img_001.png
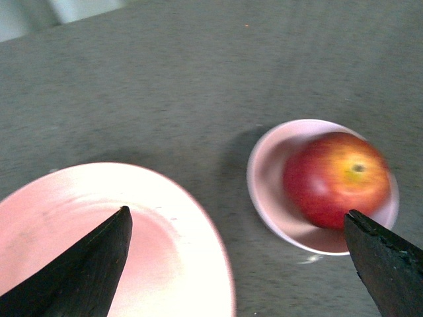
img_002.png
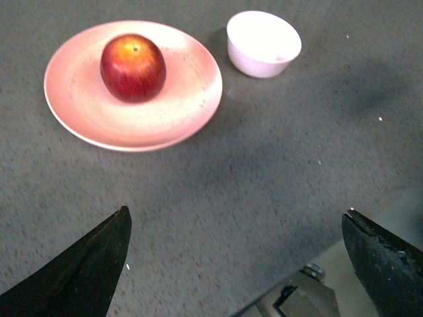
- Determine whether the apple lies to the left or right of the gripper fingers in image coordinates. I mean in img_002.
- Left.
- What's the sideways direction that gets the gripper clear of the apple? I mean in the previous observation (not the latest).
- Left.
